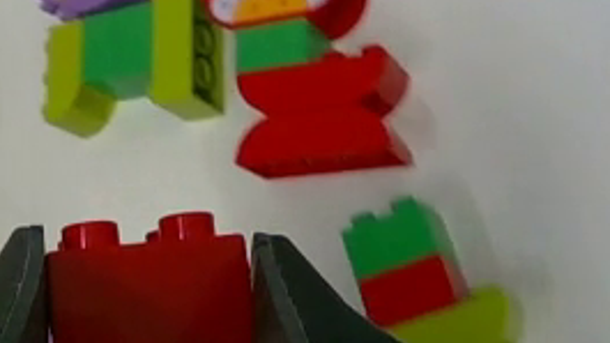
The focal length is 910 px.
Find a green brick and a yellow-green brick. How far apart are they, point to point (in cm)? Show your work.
Green brick: at (288, 42), depth ≈ 36.2 cm
Yellow-green brick: at (187, 84), depth ≈ 38.1 cm
Difference across the image ≈ 4.3 cm
Depth difference = 38.1 - 36.2 = 1.9 cm
Straight-line distance = sqrt(difference across the image^2 + depth difference^2) = sqrt(4.3^2 + 1.9^2) = 4.7 cm
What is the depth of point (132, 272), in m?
0.137
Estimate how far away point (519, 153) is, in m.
0.336
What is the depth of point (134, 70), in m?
0.397
